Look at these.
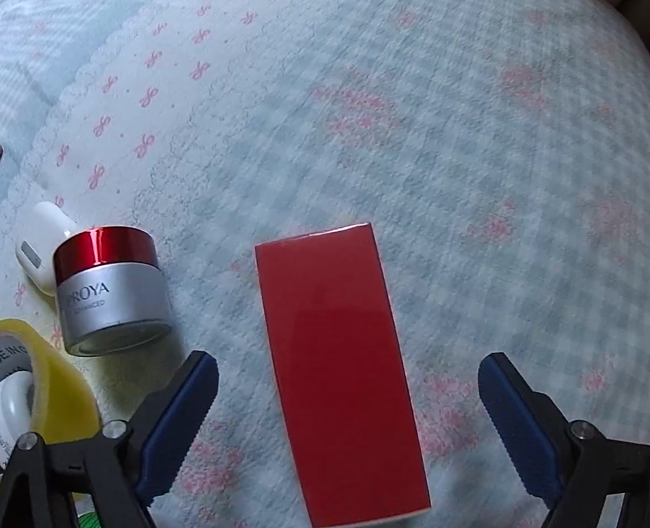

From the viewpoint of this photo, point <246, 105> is 0.181 m away.
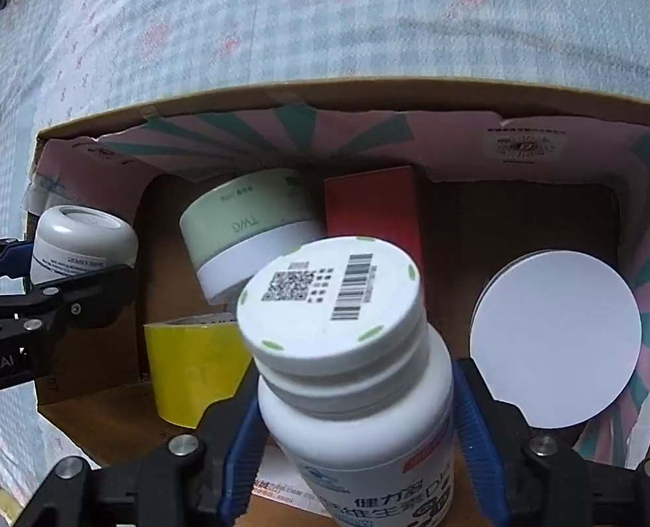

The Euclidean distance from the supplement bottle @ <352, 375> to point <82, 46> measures 0.465 m.
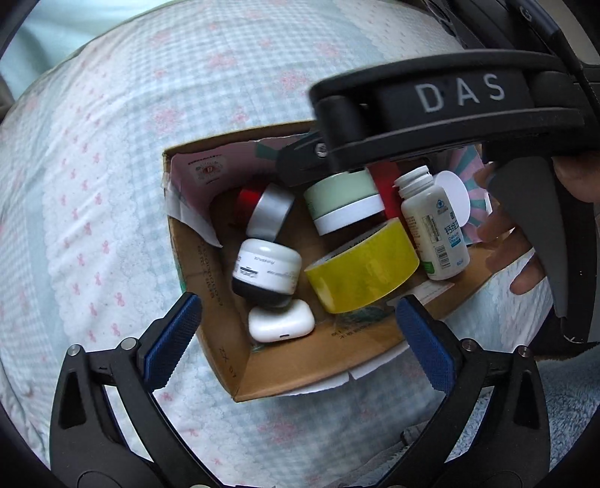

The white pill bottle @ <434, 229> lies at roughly 0.184 m from the camera.
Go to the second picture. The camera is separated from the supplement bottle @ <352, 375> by 0.074 m.
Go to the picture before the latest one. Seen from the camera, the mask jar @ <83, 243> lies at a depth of 0.156 m.
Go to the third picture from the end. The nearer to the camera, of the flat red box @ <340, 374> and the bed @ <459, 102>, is the flat red box.
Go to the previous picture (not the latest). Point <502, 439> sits 0.074 m from the camera.
